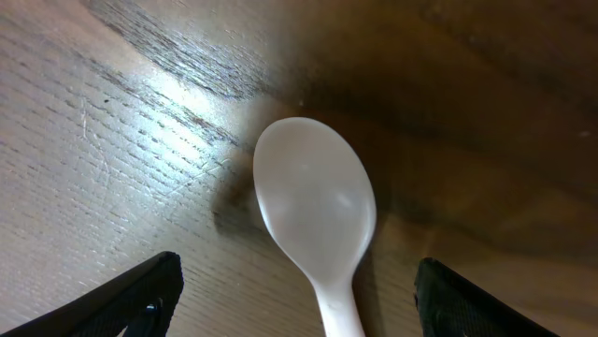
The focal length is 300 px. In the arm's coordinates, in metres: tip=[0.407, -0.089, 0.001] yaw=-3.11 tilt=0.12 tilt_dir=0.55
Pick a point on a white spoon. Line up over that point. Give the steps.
White spoon: at (310, 177)
Spot straight below the gripper: (296, 272)
Gap right in the image ≈ 0.004 m
Gap up in the image ≈ 0.034 m
Image right, in the arm's axes = (cos(yaw), sin(yaw)) = (cos(-3.11), sin(-3.11)) = (-1.000, -0.032)
Image up, in the arm's axes = (-sin(yaw), cos(yaw)) = (0.032, -1.000)
Move = gap right * image right + gap up * image up = 0.004 * (-1.000, -0.032) + 0.034 * (0.032, -1.000) = (-0.003, -0.034) m
Goal = tip + move = (0.407, -0.089) + (-0.003, -0.034) = (0.404, -0.123) m
Distance to move = sqrt((-0.003)^2 + (-0.034)^2) = 0.034 m
Lined up already (within 0.02 m)? 0.034 >= 0.02, so no
